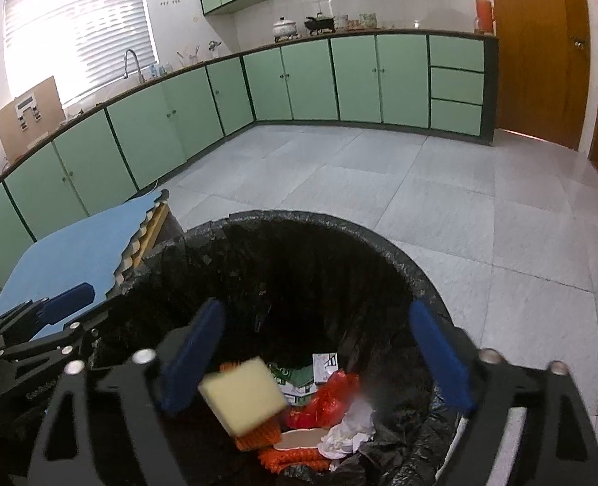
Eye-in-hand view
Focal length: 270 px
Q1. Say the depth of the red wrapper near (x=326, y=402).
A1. 300 mm

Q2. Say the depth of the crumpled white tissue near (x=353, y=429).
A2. 261 mm

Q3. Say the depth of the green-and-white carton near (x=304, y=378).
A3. 369 mm

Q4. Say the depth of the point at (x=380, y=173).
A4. 1357 mm

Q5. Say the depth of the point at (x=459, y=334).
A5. 82 mm

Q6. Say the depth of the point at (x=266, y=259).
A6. 319 mm

